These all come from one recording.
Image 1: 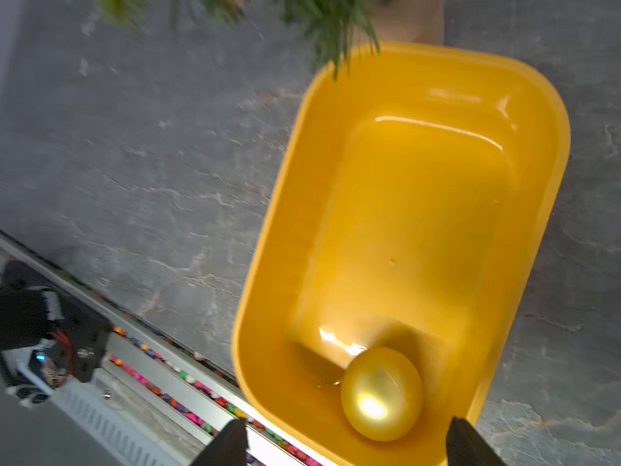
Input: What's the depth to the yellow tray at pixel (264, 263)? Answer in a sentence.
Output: The camera sees the yellow tray at pixel (264, 263) at a depth of 22.2 cm.
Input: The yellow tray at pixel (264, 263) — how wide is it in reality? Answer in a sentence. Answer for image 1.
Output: To fit around the yellow tray at pixel (264, 263), the fingers should spread 16.6 cm.
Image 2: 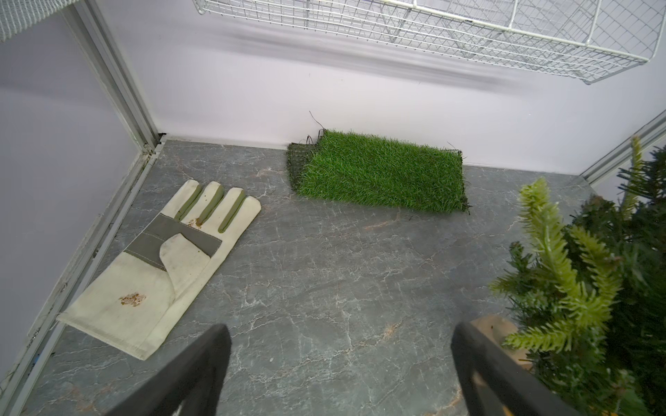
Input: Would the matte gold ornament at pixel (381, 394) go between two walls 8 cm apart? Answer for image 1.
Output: Yes
